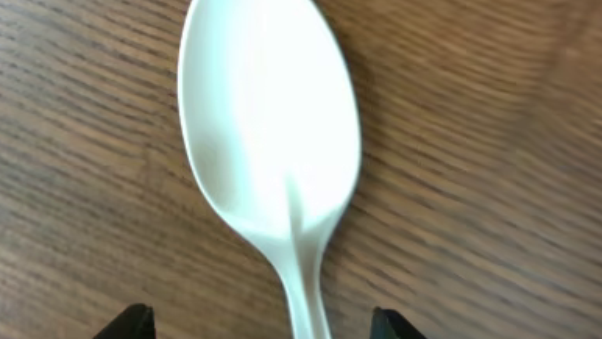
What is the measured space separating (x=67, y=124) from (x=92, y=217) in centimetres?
2.3

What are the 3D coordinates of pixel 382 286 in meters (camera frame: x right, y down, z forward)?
(0.019, 0.027, 0.122)

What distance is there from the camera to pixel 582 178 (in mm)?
122

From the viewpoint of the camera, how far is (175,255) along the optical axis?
120mm

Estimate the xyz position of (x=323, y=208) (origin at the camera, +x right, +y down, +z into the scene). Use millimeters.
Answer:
(5, 9, 113)

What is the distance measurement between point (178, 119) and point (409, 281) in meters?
0.066

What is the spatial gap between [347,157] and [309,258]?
2.4 cm

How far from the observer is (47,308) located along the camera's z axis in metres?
0.120

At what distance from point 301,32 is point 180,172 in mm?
43

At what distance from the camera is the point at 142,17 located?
114 millimetres

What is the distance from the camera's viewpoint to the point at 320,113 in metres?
0.111

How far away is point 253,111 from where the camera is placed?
0.364ft

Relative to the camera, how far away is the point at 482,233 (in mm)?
122

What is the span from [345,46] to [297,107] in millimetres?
19

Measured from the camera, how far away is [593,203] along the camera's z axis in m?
0.122

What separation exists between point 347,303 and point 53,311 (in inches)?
2.79

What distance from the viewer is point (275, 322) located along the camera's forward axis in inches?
4.81

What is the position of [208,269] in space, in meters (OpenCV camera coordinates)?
(-0.022, 0.024, 0.120)
